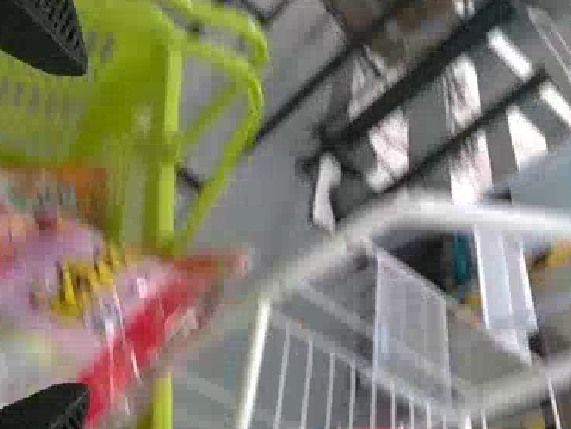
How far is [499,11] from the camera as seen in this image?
1.861 m

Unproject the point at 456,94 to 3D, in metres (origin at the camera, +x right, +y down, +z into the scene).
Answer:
(1.117, -0.784, 3.922)

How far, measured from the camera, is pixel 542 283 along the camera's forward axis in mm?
2037

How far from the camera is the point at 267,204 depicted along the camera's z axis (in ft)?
7.073

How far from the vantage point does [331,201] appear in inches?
93.59

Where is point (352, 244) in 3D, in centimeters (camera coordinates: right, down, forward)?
(4.8, 2.2, 43.1)

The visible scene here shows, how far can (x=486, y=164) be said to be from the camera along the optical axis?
365.7 centimetres

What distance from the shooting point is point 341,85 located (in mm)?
2939

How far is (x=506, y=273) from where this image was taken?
1.910 m

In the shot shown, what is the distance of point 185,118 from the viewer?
205.8 cm

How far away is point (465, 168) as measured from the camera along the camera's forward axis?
340.8cm

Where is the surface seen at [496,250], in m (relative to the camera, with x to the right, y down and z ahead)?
(0.687, 0.119, 1.938)
